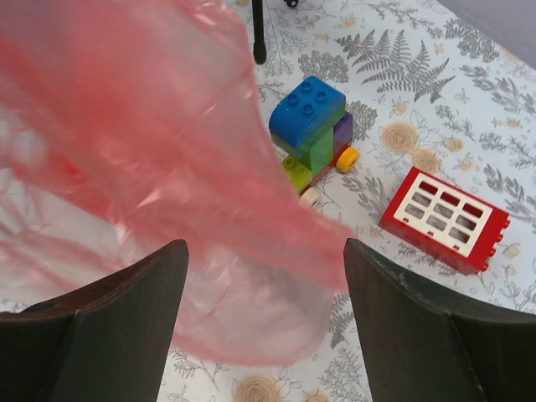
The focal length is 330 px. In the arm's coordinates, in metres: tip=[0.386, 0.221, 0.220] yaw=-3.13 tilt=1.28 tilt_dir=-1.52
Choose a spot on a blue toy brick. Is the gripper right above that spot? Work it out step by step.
Blue toy brick: at (298, 116)
Where the gripper would land: (294, 301)
Gap right in the image ≈ 0.016 m
Gap up in the image ≈ 0.126 m
Image right, in the arm's axes = (cos(yaw), sin(yaw)) = (cos(-3.13), sin(-3.13)) = (-1.000, -0.012)
Image up, in the arm's axes = (-sin(yaw), cos(yaw)) = (0.012, -1.000)
Move = gap right × image right + gap up × image up = 0.016 × (-1.000, -0.012) + 0.126 × (0.012, -1.000) = (-0.014, -0.126) m
Goal = tip + move = (0.386, 0.221) + (-0.014, -0.126) = (0.372, 0.095) m
Distance to move = √((-0.014)² + (-0.126)²) = 0.127 m
Lined up (within 0.02 m)? 0.127 ≥ 0.02, so no
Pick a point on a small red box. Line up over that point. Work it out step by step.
Small red box: at (455, 226)
Where the gripper would land: (294, 301)
Gap right in the image ≈ 0.154 m
Gap up in the image ≈ 0.059 m
Image right, in the arm's axes = (cos(yaw), sin(yaw)) = (cos(-3.13), sin(-3.13)) = (-1.000, -0.012)
Image up, in the arm's axes = (-sin(yaw), cos(yaw)) = (0.012, -1.000)
Move = gap right × image right + gap up × image up = 0.154 × (-1.000, -0.012) + 0.059 × (0.012, -1.000) = (-0.153, -0.061) m
Goal = tip + move = (0.386, 0.221) + (-0.153, -0.061) = (0.233, 0.160) m
Distance to move = √((-0.153)² + (-0.061)²) = 0.165 m
Lined up before moving (within 0.02 m)? 0.165 ≥ 0.02, so no
